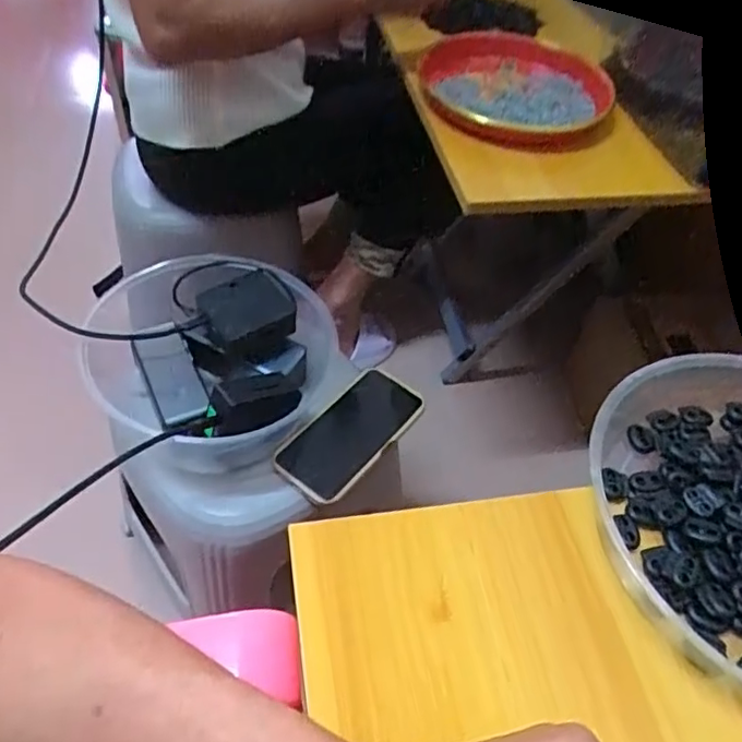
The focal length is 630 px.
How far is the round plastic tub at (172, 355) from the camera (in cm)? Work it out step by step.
Edges: (86, 382), (323, 303)
True size parallel to the image plane ≈ 25.3 cm
Size in the image = √((323 - 86)² + (382 - 303)²) = 250 px
Depth = focal length × true size / size in the image = 630 × 25.3 / 250 = 63.8 cm
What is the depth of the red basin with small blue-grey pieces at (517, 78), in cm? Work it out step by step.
Edges: (417, 73), (615, 96)
True size parallel to the image plane ≈ 23.8 cm
Size in the image = √((615 - 417)² + (96 - 73)²) = 199 px
Depth = focal length × true size / size in the image = 630 × 23.8 / 199 = 75.3 cm
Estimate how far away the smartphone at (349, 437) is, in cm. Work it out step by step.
Edges: (296, 488), (401, 383)
True size parallel to the image plane ≈ 15.2 cm
Size in the image = √((401 - 296)² + (488 - 383)²) = 148 px
Depth = focal length × true size / size in the image = 630 × 15.2 / 148 = 64.7 cm
